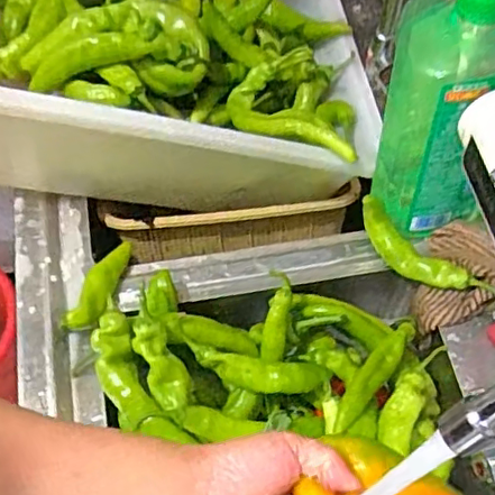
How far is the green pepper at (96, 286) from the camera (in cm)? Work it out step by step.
Edges: (124, 242), (77, 331)
Actual size ≈ 9.2 cm
Apparent size = sqrt((124 - 77)^2 + (331 - 242)^2) = 101 px
Focal length ≈ 650 px
Depth = focal length * actual size / apparent size = 650 * 9.2 / 101 = 59.2 cm
